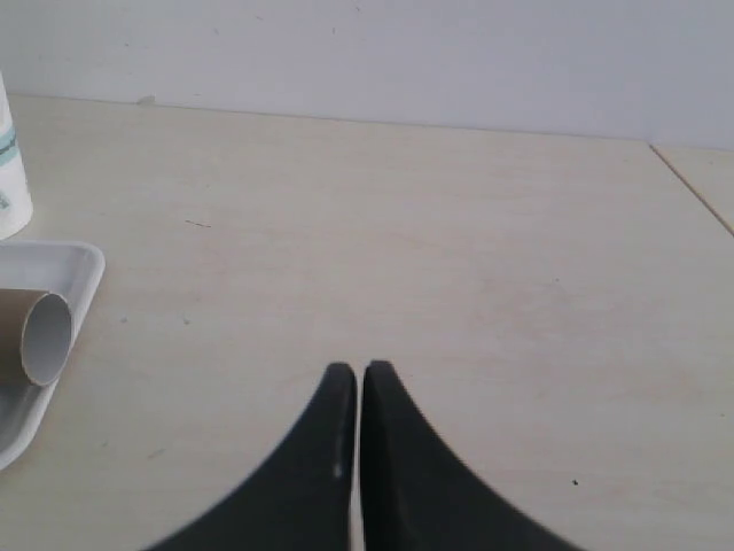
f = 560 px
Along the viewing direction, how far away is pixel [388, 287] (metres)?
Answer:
0.420 m
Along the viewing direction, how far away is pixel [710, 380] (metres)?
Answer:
0.367 m
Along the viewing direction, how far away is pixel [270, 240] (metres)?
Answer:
0.459 m
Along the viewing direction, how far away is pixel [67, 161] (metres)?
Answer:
0.545 m
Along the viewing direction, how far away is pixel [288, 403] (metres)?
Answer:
0.325 m
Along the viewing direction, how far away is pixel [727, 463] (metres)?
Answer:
0.315 m
